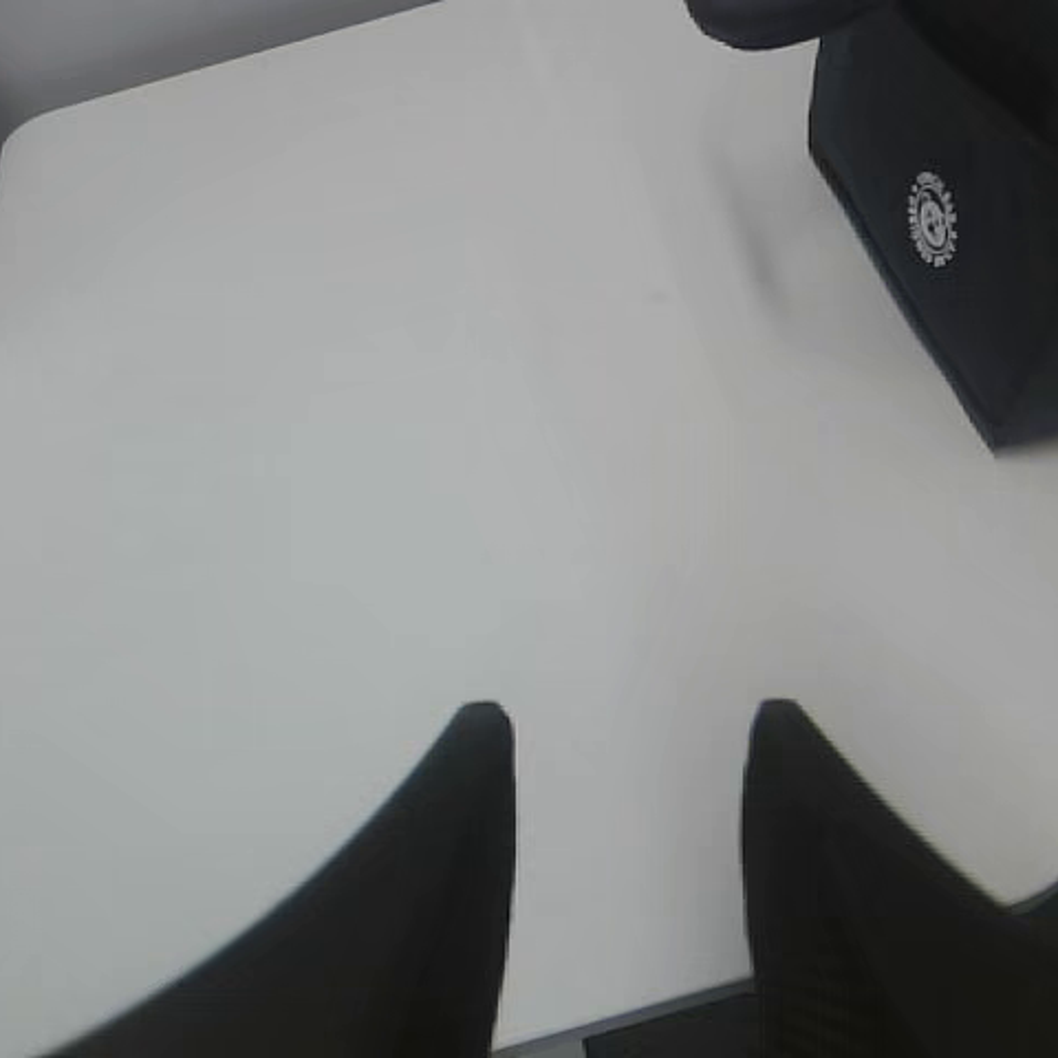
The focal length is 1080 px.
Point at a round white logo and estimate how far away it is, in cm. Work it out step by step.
Position in the image: (931, 214)
Endpoints: (928, 172), (935, 266)
Size in the image = sqrt((935 - 928)^2 + (266 - 172)^2) = 94 px
True size ≈ 3.6 cm
Distance = focal length * true size / size in the image = 1080 * 3.6 / 94 = 41.4 cm
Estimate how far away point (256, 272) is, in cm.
56.4
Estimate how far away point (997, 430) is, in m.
0.412
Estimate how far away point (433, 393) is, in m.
0.492
